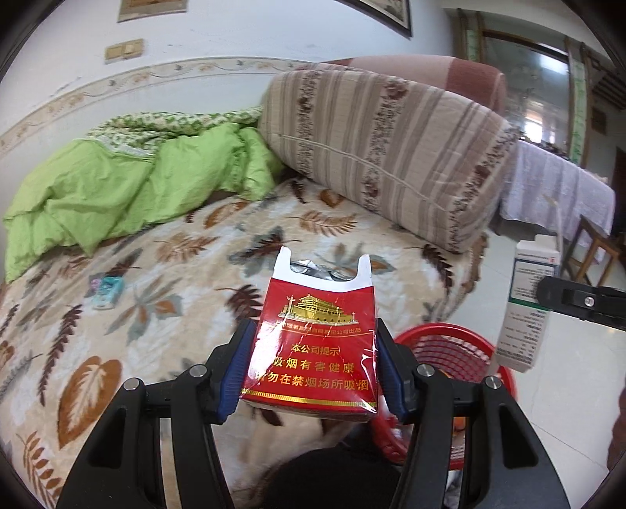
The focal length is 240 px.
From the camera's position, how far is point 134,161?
54.0 centimetres

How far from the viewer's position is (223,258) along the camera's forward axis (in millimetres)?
460

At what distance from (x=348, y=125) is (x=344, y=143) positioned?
0.176ft

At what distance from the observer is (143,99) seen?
62.8cm

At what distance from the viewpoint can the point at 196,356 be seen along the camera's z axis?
10.71 inches

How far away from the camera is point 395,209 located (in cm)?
54.1

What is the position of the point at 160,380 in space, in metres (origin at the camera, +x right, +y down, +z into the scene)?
(-0.193, 0.151, 0.232)

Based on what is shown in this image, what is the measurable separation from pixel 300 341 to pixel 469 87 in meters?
0.805

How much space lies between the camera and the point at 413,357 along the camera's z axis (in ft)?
0.275

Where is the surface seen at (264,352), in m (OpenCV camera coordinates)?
(-0.020, 0.039, 0.096)

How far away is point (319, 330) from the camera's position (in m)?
0.106

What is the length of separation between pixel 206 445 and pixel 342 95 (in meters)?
0.674

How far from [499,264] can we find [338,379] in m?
1.555

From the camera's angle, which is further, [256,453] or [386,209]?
[386,209]

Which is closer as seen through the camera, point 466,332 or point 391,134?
point 466,332

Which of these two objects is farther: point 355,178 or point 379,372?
point 355,178

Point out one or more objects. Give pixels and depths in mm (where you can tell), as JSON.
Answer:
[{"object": "red cigarette pack", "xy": [313, 341], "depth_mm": 102}, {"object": "box", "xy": [526, 309]}, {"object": "basket", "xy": [450, 352], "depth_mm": 313}, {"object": "crumpled green quilt", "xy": [117, 188], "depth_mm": 504}, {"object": "leaf-patterned blanket", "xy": [157, 274], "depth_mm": 415}, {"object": "large striped cushion", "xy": [391, 157], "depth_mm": 488}]

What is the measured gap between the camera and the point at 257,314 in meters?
0.338
